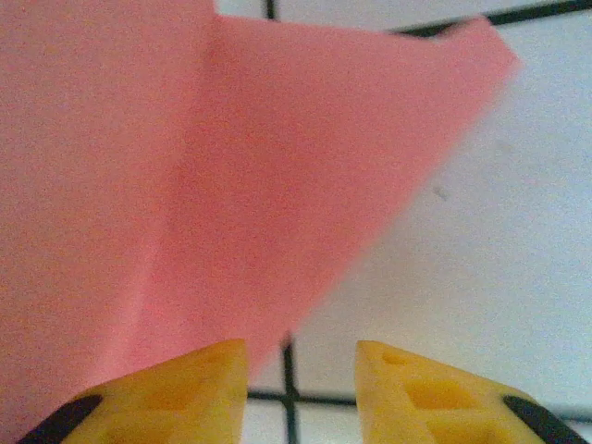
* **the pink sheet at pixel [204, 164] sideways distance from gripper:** 3.0 centimetres left
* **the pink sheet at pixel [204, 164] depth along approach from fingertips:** 4.1 centimetres
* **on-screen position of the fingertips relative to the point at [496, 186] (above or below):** below
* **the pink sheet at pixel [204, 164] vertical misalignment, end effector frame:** 3.8 centimetres up
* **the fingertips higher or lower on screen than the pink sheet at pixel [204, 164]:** lower
